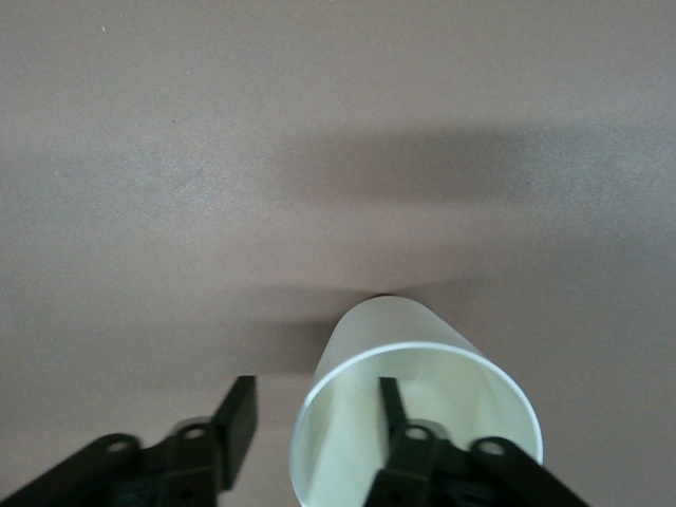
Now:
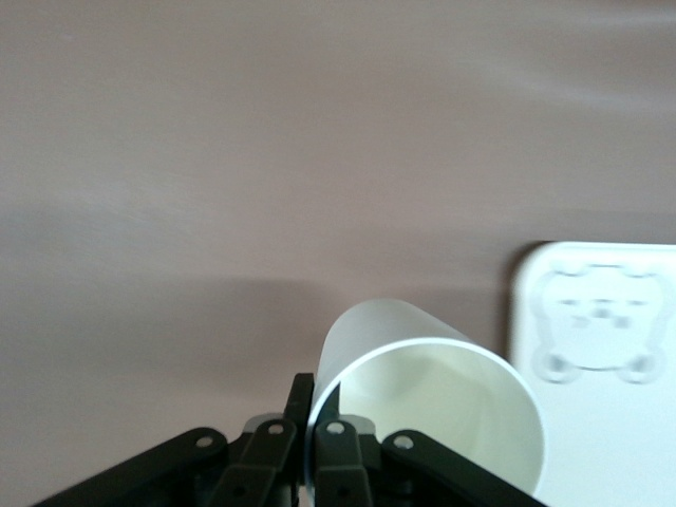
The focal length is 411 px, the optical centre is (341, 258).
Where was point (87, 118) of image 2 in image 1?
[537, 63]
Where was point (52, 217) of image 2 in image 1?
[486, 217]
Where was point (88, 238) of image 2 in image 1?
[535, 242]
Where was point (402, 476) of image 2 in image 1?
on the gripper
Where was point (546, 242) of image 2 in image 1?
out of view
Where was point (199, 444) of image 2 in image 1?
on the gripper
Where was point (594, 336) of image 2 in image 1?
out of view
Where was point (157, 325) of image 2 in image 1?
[625, 351]
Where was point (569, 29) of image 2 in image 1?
out of view
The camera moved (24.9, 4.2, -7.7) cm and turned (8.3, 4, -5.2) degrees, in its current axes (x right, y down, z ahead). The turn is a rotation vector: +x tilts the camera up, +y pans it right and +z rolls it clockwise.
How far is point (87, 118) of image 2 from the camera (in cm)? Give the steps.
In image 1: (537, 63)
Lens distortion: small
Corrected for the turn = (537, 63) rotated by (-8.3, -4, 5.2) degrees = (507, 152)
Disparity in x = 507 - 87 = 420 px
Pixels from centre = 507 - 341 = 166 px
Depth = (focal length * move right - pixels from centre * move ahead) / disparity = (411 * 24.9 - 166 * (-7.7)) / 420 = (10233.9 - (-1278.2)) / 420 = 11512.1 / 420 = 27.4 cm
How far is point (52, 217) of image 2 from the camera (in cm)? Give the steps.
In image 1: (486, 217)
Lens distortion: small
Corrected for the turn = (486, 217) rotated by (-8.3, -4, 5.2) degrees = (455, 289)
Disparity in x = 455 - 52 = 403 px
Pixels from centre = 455 - 341 = 114 px
Depth = (focal length * move right - pixels from centre * move ahead) / disparity = (411 * 24.9 - 114 * (-7.7)) / 403 = (10233.9 - (-877.8)) / 403 = 11111.7 / 403 = 27.6 cm
